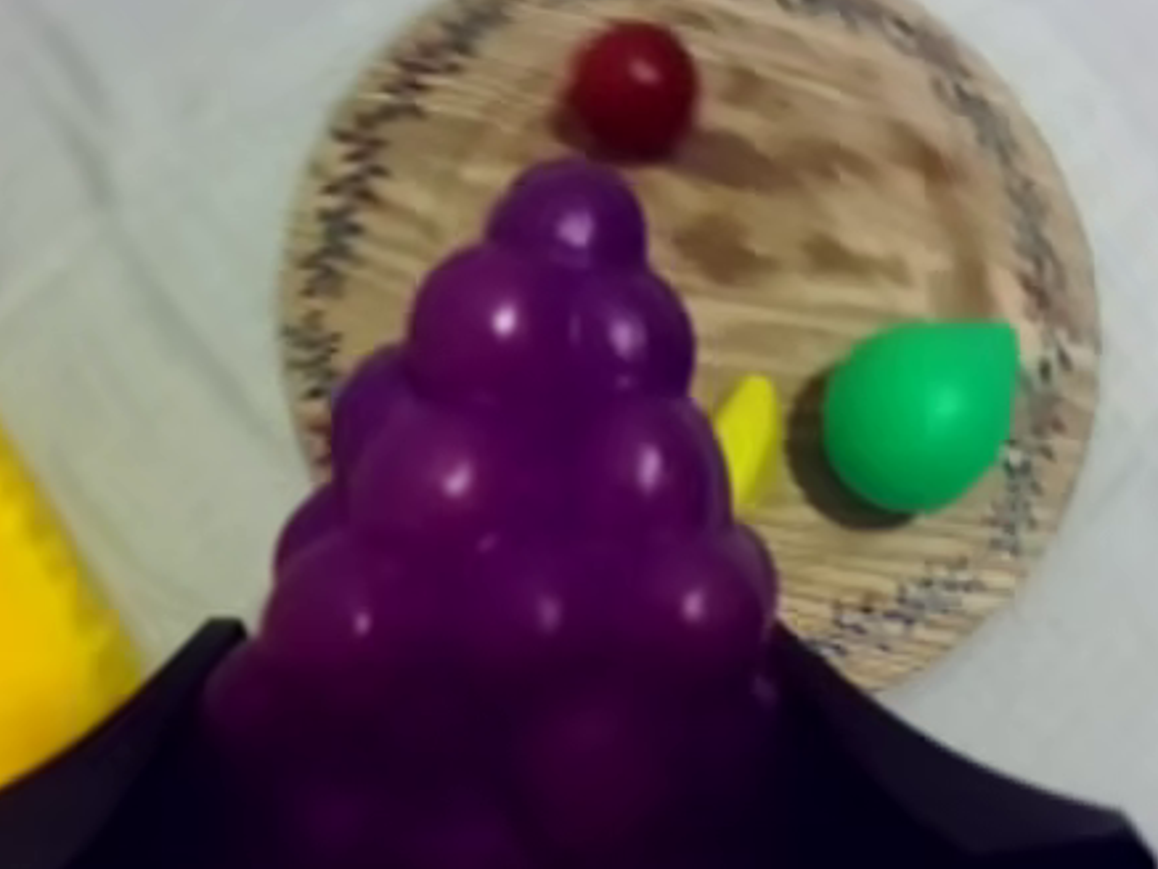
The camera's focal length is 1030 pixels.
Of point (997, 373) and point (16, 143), point (997, 373) is higher.
